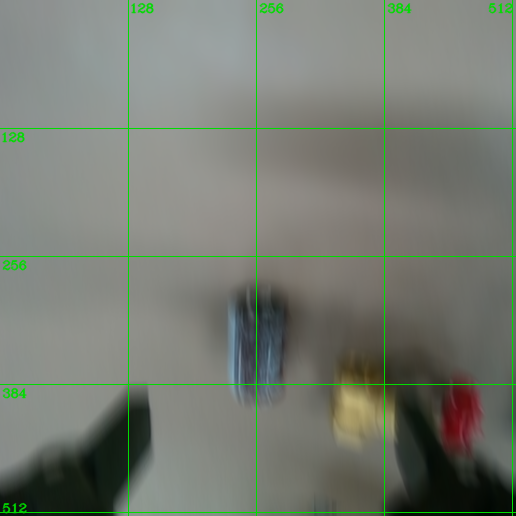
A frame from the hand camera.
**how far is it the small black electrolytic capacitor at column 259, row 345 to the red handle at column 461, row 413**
Approximately 10.2 centimetres

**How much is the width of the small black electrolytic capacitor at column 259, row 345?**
Approximately 2.8 centimetres

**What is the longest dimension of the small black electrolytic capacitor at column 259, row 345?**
Approximately 5.3 centimetres

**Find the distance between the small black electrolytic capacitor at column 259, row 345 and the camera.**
Approximately 20.0 centimetres

